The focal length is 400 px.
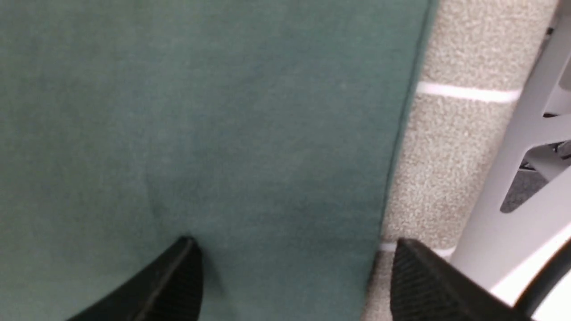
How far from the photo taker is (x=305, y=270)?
0.124 m

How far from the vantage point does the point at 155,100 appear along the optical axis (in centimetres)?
9.9

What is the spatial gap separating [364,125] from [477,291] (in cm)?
4.5

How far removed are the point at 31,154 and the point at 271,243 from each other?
6.7cm

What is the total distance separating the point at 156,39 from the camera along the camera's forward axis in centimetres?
9.2

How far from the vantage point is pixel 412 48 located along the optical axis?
0.090 m

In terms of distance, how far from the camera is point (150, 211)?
0.113 m

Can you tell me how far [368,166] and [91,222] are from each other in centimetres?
7.8

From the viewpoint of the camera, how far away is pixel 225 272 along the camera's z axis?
123 millimetres

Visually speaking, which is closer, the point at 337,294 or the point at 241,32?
the point at 241,32

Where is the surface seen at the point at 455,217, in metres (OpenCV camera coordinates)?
(0.047, 0.014, 0.113)

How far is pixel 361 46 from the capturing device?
92 mm

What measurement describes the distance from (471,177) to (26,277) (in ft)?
0.431

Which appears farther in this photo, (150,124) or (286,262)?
(286,262)

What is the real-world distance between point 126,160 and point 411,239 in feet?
0.263

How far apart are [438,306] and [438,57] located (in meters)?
0.055

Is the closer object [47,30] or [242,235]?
[47,30]

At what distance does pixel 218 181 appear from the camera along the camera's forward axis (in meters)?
0.108

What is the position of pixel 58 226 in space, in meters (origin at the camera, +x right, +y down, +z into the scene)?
(-0.064, 0.017, 0.113)

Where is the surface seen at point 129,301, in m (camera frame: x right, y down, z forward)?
(-0.031, 0.027, 0.080)

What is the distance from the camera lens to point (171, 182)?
0.108 metres
